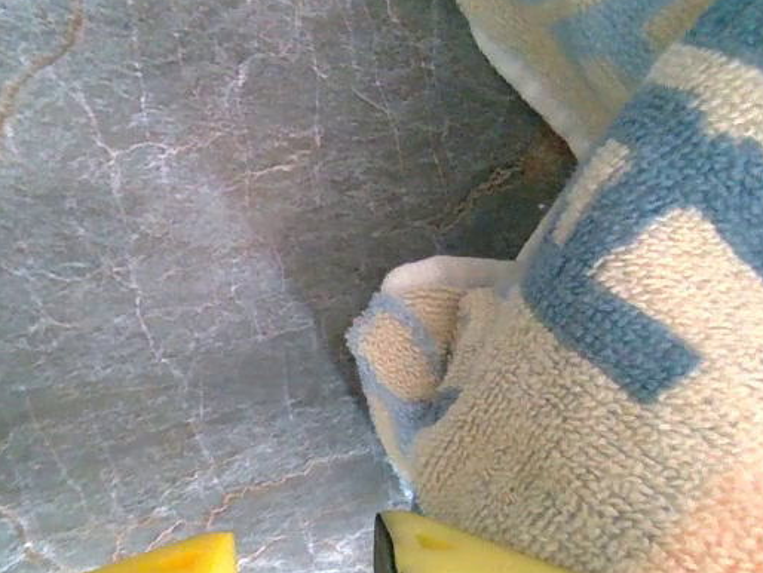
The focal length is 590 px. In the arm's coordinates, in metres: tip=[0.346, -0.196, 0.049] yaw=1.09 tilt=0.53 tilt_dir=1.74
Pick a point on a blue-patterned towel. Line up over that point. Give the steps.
Blue-patterned towel: at (601, 401)
Where the gripper would land: (234, 467)
Offset right in the picture ~ 0.037 m
Offset up in the picture ~ 0.024 m
Picture right, in the arm's axes = (cos(yaw), sin(yaw)) = (cos(1.09), sin(1.09)) = (0.462, 0.887)
Picture up, in the arm's axes = (-sin(yaw), cos(yaw)) = (-0.887, 0.462)
Move = offset right * picture right + offset up * picture up = 0.037 * (0.462, 0.887) + 0.024 * (-0.887, 0.462) = (-0.004, 0.044) m
Target = tip + move = (0.346, -0.196) + (-0.004, 0.044) = (0.342, -0.152) m
Length of the move = sqrt((-0.004)**2 + 0.044**2) = 0.044 m
Lined up already (within 0.02 m)? 0.044 >= 0.02, so no
